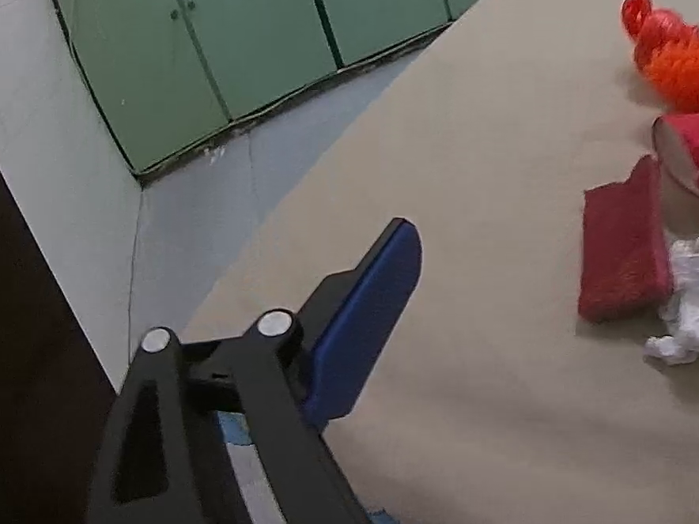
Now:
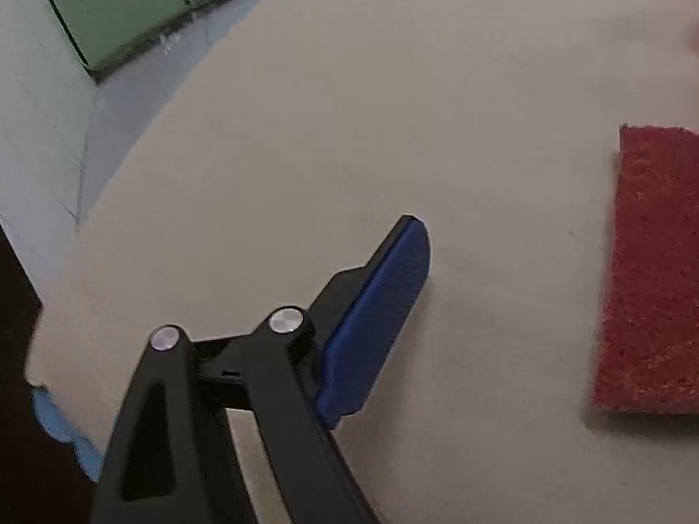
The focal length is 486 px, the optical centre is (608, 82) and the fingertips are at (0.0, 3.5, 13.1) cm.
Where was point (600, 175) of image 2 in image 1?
[575, 218]
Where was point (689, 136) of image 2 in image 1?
[619, 184]
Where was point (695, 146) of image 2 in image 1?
[622, 189]
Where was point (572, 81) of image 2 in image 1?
[561, 168]
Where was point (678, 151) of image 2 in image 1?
[613, 193]
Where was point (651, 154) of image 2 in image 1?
[600, 199]
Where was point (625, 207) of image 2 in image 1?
[585, 228]
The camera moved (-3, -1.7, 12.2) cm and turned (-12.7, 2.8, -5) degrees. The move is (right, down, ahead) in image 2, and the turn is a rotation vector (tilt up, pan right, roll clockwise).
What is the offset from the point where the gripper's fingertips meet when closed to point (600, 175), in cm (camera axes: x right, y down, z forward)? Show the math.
Same point in image 1: (575, 218)
Lens distortion: small
With the camera's turn undone = (575, 218) rotated by (12.7, -2.8, 5) degrees = (546, 103)
Shift in y = 103 - 175 = -72 px
Pixels from centre = 103 - 82 = 21 px
Depth = (focal length * move down - pixels from centre * move ahead) / shift = (486 * (-1.7) - 21 * 12.2) / (-72) = (-826.2 - 256.2) / (-72) = -1082.4 / (-72) = 15.0 cm
Right of the camera = (x - centre x) * depth / focal length = (600 - 608) * 15.0 / 486 = -0.2 cm
Down from the camera = (y - centre y) * depth / focal length = (175 - 82) * 15.0 / 486 = 2.9 cm
From the fingertips = (right, down, depth) - fingertips = (-0.2, 2.9, 15.0) - (0.0, 3.5, 13.1) = (-0.2, -0.6, 1.9) cm
Between the fingers? no
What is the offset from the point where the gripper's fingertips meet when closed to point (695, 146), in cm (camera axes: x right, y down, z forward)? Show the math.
Same point in image 1: (622, 189)
Lens distortion: small
With the camera's turn undone = (622, 189) rotated by (12.7, -2.8, 5) degrees = (594, 79)
Shift in x = 594 - 695 = -101 px
Pixels from centre = 594 - 608 = -14 px
Depth = (focal length * move right - pixels from centre * move ahead) / shift = (486 * (-3) - (-14) * 12.2) / (-101) = (-1458 - (-170.8)) / (-101) = -1287.2 / (-101) = 12.7 cm
Right of the camera = (x - centre x) * depth / focal length = (695 - 608) * 12.7 / 486 = 2.3 cm
Down from the camera = (y - centre y) * depth / focal length = (146 - 82) * 12.7 / 486 = 1.7 cm
From the fingertips = (right, down, depth) - fingertips = (2.3, 1.7, 12.7) - (0.0, 3.5, 13.1) = (2.3, -1.8, -0.4) cm
Between the fingers? maybe
